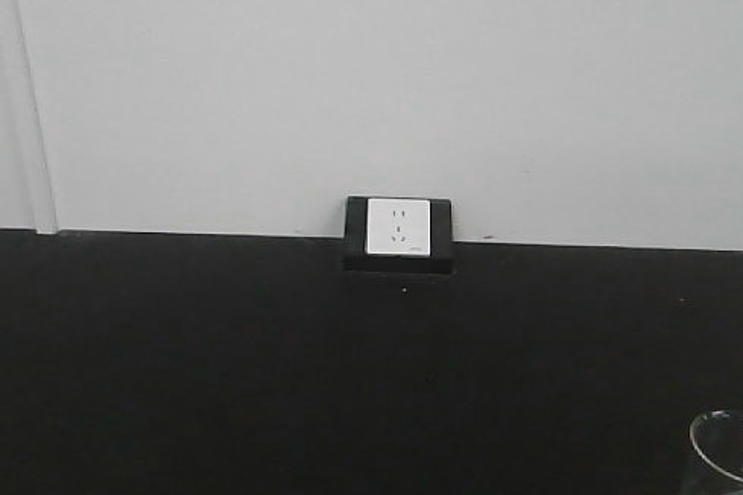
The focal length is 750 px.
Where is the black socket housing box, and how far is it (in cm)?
(383, 236), 99.8 cm
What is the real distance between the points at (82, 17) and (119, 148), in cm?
18.1
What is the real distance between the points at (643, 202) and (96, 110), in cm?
76.5
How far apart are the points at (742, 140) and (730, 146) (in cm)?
1.6
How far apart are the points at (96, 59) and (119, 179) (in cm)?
17.2
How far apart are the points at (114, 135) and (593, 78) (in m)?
0.648
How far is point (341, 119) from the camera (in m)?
1.010
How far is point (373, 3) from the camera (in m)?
0.938
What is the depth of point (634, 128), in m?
0.997
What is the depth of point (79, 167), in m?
1.056
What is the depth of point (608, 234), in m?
1.062
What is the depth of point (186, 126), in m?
1.020
